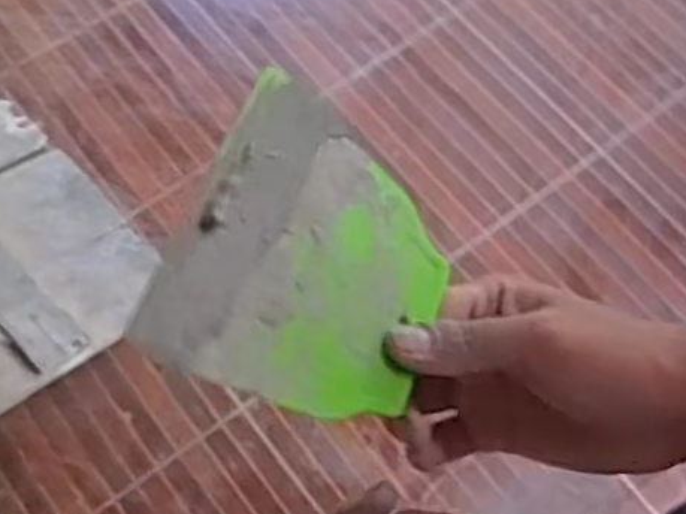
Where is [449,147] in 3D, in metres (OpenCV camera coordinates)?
(0.187, -0.195, 1.671)

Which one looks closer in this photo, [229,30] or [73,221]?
[73,221]

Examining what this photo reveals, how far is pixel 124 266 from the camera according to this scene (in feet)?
4.973

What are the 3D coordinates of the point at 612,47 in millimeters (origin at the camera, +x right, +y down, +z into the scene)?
(511, -401, 1810)

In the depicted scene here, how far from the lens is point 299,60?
1.763m

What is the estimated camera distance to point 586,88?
69.57 inches

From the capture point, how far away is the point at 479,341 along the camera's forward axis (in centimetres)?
34.8

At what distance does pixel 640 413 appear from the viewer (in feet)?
1.172

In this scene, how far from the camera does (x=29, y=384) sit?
4.486 ft

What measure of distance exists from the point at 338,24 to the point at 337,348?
1533 millimetres

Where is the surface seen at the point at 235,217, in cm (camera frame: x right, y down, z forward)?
(-3.9, -1.4, 33.1)

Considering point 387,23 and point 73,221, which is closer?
point 73,221

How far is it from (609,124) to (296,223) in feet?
4.866

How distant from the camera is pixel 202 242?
32.2cm

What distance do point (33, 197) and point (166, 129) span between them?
265 millimetres

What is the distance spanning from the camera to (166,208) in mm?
1588

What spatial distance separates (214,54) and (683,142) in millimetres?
881

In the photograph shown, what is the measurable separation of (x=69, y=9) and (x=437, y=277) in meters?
1.581

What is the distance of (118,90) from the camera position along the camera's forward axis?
168.8cm

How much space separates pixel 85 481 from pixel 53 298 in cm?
29.0
